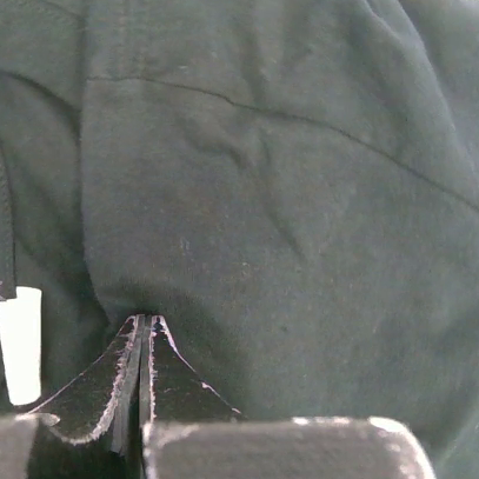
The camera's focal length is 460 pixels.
What's your best estimate of how long the white tag is? I need it in cm. Digits only.
3.5
Before I do anything, I need to know how wide the white tag is. I need it in cm. Digits only.
1.1
Can you see whether the white tag or the black cloth is farther from the camera?
black cloth
Roughly how far is the black cloth at pixel <280, 158> from the white tag at pixel <19, 314> in the actual scene? I need it in cm. Digits only.
10.0
